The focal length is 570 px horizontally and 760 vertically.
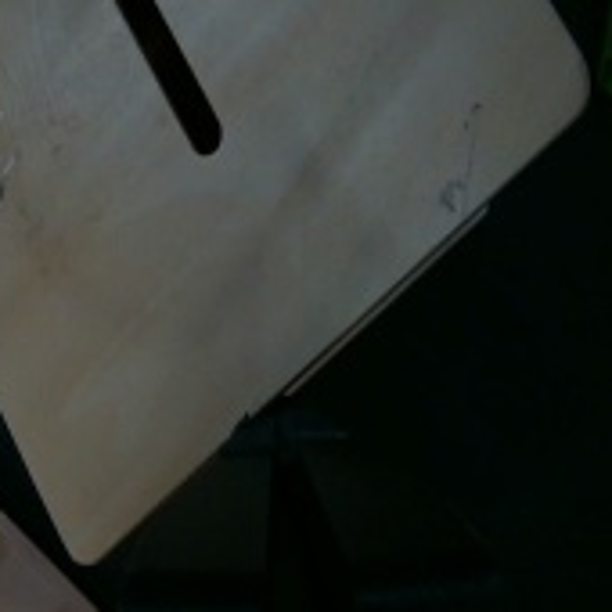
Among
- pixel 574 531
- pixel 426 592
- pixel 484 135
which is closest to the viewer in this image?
pixel 426 592

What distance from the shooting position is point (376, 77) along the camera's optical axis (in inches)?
4.98

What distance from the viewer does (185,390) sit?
0.417ft

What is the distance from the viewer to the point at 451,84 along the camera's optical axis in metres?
0.12

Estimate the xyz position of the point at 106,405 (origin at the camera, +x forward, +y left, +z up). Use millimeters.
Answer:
(129, 47, -18)

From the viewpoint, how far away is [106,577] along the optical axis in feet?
0.86

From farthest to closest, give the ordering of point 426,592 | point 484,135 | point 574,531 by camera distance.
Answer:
1. point 574,531
2. point 484,135
3. point 426,592

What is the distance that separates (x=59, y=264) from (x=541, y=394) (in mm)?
188

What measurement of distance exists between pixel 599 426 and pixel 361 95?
16.3 centimetres

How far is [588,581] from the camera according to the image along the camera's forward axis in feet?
0.76

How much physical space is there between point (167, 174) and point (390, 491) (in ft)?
0.25

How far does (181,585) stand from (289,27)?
9.5cm

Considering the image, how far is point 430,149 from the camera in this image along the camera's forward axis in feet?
0.41

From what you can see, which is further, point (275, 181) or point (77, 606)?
point (77, 606)

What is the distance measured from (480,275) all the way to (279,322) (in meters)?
0.14

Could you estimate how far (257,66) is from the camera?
0.13 metres

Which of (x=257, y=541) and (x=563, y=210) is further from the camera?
(x=563, y=210)

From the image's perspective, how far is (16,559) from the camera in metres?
0.26

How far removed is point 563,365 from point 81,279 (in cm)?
18.8

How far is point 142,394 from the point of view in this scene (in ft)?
0.42

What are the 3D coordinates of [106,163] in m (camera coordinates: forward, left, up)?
(0.131, 0.048, 0.025)

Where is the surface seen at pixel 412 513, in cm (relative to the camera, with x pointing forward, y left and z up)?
(8.4, -1.5, -2.3)

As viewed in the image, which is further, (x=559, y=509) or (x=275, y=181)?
(x=559, y=509)
